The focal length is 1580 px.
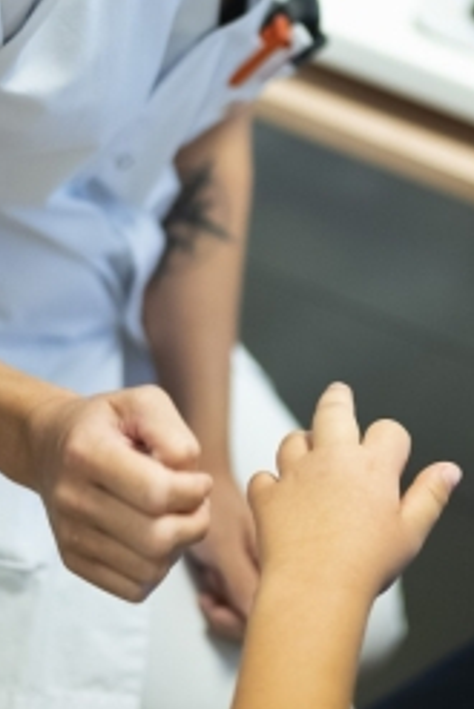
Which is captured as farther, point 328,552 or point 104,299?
point 104,299

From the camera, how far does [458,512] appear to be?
1.99 meters

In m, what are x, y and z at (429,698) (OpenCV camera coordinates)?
(0.08, 0.14, 0.66)

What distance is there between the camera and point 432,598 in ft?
6.24

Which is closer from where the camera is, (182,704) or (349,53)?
(182,704)

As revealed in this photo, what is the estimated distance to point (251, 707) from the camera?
72 cm

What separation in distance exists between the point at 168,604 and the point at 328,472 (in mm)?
397

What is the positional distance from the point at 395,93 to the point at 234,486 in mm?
412

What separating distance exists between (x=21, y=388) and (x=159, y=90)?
26 cm

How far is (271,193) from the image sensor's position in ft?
7.66

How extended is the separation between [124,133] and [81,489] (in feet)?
1.08

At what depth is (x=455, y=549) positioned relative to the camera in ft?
6.57

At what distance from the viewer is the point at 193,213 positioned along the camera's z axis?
133cm

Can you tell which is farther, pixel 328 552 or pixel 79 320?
pixel 79 320

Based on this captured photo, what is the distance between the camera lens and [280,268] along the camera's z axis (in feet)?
7.76

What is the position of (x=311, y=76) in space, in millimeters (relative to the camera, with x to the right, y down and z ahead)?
(70, -262, 1475)

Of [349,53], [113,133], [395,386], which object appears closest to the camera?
[113,133]

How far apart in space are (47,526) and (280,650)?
0.37 m

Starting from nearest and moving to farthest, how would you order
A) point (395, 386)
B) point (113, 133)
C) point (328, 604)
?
point (328, 604) → point (113, 133) → point (395, 386)

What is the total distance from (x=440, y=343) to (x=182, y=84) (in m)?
1.28

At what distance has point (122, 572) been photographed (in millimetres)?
877

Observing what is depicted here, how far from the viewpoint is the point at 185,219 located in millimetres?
1325

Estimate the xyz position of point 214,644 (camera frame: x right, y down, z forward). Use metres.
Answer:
(-0.02, 0.21, 1.16)
